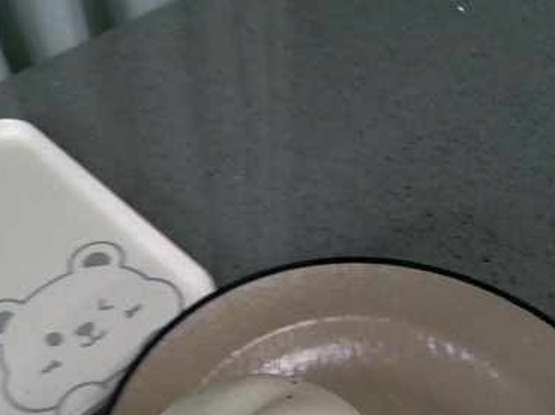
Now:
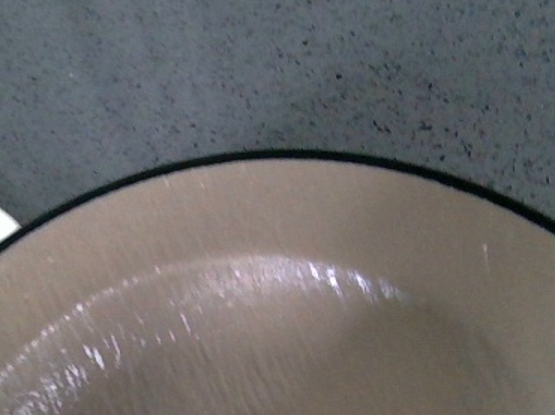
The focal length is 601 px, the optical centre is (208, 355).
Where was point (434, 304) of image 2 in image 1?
[490, 367]
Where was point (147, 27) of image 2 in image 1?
[294, 154]
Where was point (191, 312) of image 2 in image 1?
[337, 348]
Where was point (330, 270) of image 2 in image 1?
[429, 337]
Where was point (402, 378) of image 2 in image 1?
[465, 407]
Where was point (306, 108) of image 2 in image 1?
[406, 232]
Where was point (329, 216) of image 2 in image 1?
[433, 306]
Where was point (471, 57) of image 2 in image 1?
[520, 219]
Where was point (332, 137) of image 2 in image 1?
[422, 255]
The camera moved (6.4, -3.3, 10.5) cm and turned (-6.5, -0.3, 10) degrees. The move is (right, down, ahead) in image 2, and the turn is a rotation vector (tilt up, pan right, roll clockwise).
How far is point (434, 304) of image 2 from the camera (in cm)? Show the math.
In image 1: (490, 367)
Lens distortion: small
Corrected for the turn = (490, 367) rotated by (6.5, 0.3, -10) degrees = (488, 249)
Disparity in y = 249 - 304 = -55 px
Pixels from centre = 249 - 355 = -106 px
Depth = (focal length * move down - pixels from centre * move ahead) / disparity = (601 * (-3.3) - (-106) * 10.5) / (-55) = (-1983.3 - (-1113)) / (-55) = -870.3 / (-55) = 15.8 cm
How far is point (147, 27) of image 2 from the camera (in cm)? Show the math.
In image 1: (294, 154)
Lens distortion: small
Corrected for the turn = (294, 154) rotated by (6.5, 0.3, -10) degrees = (257, 62)
Disparity in x = 257 - 147 = 110 px
Pixels from centre = 257 - 208 = 49 px
Depth = (focal length * move right - pixels from centre * move ahead) / disparity = (601 * 6.4 - 49 * 10.5) / 110 = (3846.4 - 514.5) / 110 = 3331.9 / 110 = 30.3 cm
